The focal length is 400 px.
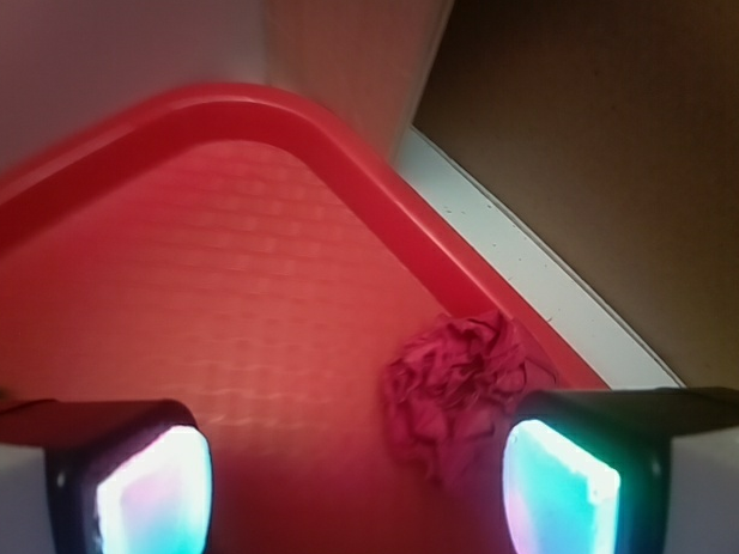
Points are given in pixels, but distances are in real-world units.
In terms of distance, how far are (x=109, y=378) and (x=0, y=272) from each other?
0.06 metres

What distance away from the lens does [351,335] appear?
0.13 m

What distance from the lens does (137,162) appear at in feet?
0.46

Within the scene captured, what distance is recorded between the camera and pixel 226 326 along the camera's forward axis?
0.13m

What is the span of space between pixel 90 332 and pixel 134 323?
0.01 metres

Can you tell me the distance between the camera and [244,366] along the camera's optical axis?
123mm

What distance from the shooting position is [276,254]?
0.461 feet

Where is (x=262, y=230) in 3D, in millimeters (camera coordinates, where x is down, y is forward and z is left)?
(-17, 144, 39)

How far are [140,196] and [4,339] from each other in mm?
66

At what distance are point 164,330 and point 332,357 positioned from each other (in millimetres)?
55

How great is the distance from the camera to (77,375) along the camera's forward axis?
112 millimetres

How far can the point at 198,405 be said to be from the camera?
0.379 ft

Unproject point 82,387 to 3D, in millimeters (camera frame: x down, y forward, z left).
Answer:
(34, 111, 88)

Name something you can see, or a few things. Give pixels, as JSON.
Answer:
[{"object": "red paper", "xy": [454, 387]}]

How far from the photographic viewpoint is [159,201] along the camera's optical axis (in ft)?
0.46
